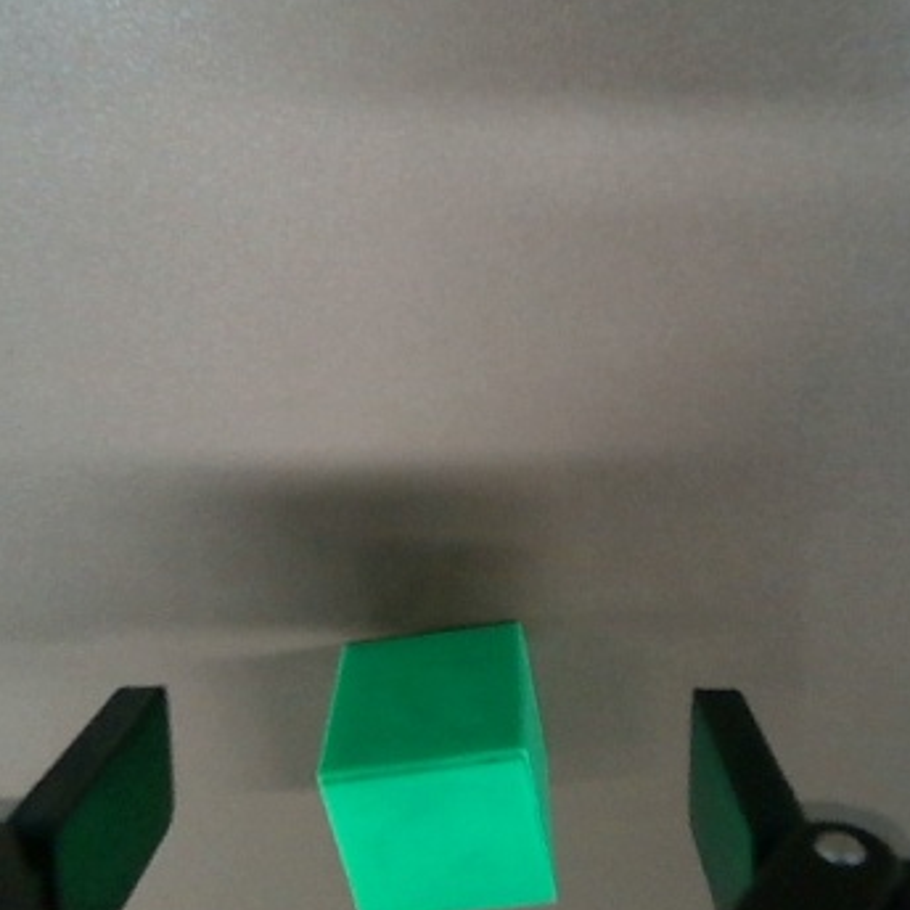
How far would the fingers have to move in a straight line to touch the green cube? 1.1 cm
